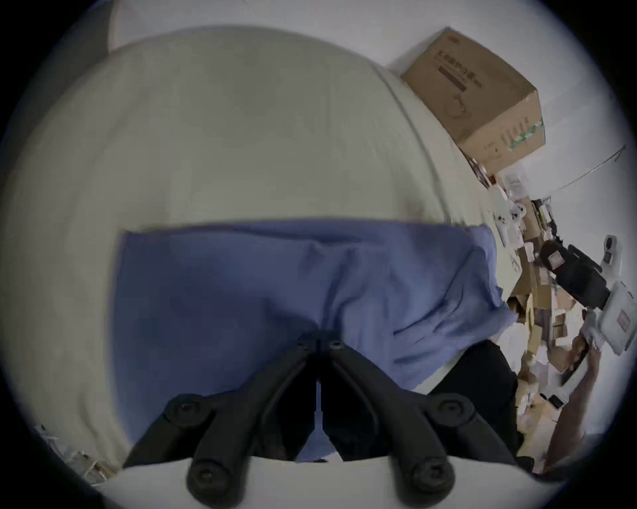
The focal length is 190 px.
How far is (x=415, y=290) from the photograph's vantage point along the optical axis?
18.4cm

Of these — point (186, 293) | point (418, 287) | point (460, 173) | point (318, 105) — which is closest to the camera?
point (186, 293)

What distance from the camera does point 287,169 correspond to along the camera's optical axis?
17.1cm

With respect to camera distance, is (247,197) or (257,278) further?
(247,197)

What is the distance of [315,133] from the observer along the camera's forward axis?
0.203m

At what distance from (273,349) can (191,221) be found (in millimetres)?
113

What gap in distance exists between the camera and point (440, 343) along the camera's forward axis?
17.2 cm

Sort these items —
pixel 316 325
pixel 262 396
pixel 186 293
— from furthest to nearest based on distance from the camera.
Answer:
1. pixel 316 325
2. pixel 186 293
3. pixel 262 396

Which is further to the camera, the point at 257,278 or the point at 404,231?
the point at 404,231

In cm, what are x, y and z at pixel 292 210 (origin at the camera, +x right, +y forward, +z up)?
(-2.3, 16.0, 3.9)

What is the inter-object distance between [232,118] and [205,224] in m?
0.139

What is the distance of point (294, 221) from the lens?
153 millimetres

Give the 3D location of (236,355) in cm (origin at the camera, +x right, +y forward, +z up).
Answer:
(-5.4, 10.5, -6.6)

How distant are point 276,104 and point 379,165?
16.4 cm

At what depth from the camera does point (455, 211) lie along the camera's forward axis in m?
0.296

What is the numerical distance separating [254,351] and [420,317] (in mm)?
169

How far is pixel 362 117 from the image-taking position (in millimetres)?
263

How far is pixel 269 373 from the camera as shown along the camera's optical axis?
67mm

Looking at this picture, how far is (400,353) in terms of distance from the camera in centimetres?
15.5

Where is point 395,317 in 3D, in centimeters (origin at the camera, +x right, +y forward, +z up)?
(7.4, 16.6, -6.0)

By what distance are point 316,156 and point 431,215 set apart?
187 mm

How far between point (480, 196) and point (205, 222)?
2.383 ft

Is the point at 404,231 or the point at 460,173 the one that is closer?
the point at 404,231
